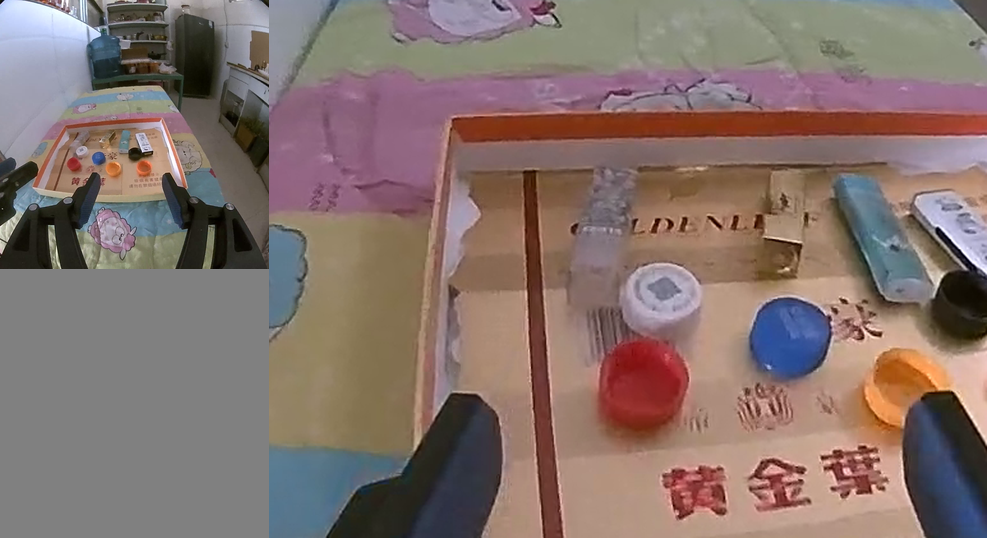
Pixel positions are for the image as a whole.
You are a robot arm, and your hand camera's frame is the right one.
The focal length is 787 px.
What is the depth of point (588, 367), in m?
0.273
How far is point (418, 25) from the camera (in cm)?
49.0
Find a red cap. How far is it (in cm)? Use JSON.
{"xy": [644, 382], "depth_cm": 26.0}
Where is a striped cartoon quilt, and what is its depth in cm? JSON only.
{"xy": [639, 24], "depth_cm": 51.6}
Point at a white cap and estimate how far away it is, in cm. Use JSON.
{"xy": [660, 300], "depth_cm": 28.7}
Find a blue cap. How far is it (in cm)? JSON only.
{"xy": [787, 335], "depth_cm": 28.0}
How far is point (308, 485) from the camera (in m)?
0.223
